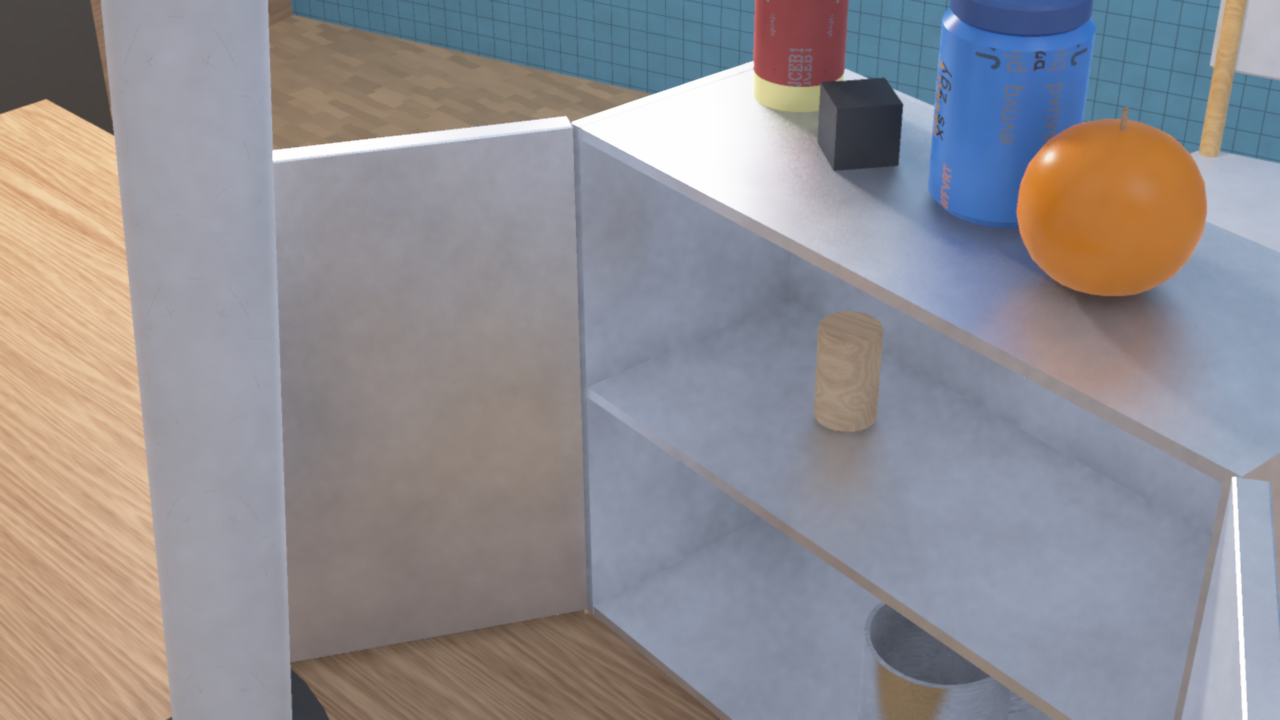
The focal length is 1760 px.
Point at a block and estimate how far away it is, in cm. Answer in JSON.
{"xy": [859, 124], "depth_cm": 89.6}
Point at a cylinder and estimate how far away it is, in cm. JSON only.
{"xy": [848, 371], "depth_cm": 98.0}
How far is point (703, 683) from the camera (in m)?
1.073
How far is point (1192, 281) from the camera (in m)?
0.808
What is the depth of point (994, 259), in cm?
82.7
